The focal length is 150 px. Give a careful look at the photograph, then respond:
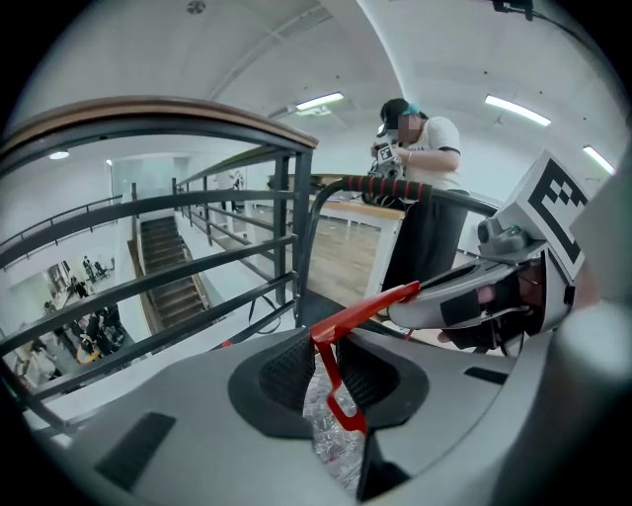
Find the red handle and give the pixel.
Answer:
[334,367]

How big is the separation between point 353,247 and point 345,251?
272mm

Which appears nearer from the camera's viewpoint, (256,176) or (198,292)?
(198,292)

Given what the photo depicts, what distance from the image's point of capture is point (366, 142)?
345.8cm

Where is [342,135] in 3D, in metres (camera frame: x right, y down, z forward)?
(0.602, -3.419, 3.721)

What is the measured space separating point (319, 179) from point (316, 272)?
1768 mm

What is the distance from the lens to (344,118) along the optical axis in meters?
3.415

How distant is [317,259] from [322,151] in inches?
158.40

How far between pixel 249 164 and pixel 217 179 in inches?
200.32

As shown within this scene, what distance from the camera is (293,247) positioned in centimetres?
65.8

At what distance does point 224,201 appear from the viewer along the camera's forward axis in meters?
0.354

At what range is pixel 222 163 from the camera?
932mm

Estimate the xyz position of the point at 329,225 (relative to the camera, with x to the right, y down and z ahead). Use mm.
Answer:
(197, -677, 3727)

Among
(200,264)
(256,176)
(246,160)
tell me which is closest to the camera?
(200,264)

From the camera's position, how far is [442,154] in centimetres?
49.7

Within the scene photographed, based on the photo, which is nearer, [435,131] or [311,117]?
[435,131]

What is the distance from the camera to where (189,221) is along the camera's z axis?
2596mm

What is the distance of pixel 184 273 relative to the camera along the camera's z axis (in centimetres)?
30.8
